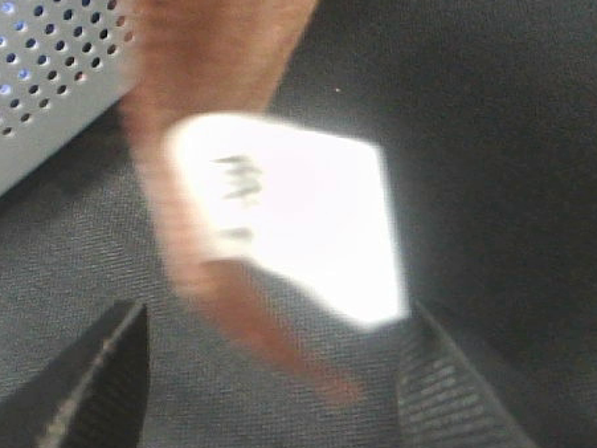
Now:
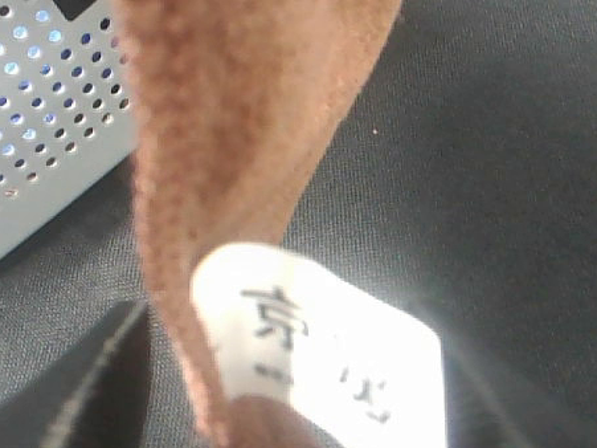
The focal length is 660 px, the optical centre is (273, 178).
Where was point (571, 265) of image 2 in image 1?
[515, 208]
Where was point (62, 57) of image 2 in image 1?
[35, 14]
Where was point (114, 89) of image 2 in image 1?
[86, 48]
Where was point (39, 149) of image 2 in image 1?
[13, 104]
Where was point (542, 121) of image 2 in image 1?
[492, 78]
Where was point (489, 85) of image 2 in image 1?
[444, 45]
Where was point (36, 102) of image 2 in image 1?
[10, 58]
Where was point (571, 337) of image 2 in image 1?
[514, 272]
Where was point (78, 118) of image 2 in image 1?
[52, 75]
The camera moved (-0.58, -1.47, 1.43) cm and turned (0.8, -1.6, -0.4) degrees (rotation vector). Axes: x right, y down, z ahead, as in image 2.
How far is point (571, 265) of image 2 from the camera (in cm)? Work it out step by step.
In image 1: (515, 208)
Lens distortion: small
With the camera's turn undone = (515, 208) rotated by (-0.8, 1.6, 0.4) degrees = (536, 219)
Parallax in y = 219 - 265 = -46 px
Pixels from centre = 219 - 178 = 41 px
Depth = (focal length * move down - pixels from centre * move ahead) / parallax = (660 * (-1.47) - 41 * 1.43) / (-46) = (-970.2 - 58.63) / (-46) = -1028.83 / (-46) = 22.4 cm
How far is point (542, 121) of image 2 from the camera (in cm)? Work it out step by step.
In image 1: (492, 78)
Lens distortion: small
With the camera's turn undone = (492, 78) rotated by (-0.8, 1.6, 0.4) degrees = (513, 88)
Parallax in y = 88 - 121 = -33 px
Pixels from centre = 88 - 178 = -90 px
Depth = (focal length * move down - pixels from centre * move ahead) / parallax = (660 * (-1.47) - (-90) * 1.43) / (-33) = (-970.2 - (-128.7)) / (-33) = -841.5 / (-33) = 25.5 cm
